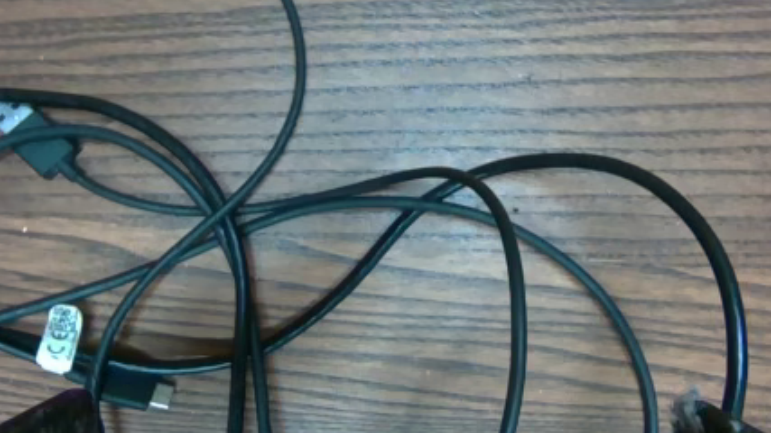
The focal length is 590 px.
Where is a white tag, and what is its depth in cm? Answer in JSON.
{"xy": [60, 336], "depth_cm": 18.4}
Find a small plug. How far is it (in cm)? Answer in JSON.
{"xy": [129, 385], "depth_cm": 19.3}
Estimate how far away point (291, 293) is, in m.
0.203
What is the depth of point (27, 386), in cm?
19.5
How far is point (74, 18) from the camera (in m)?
0.199
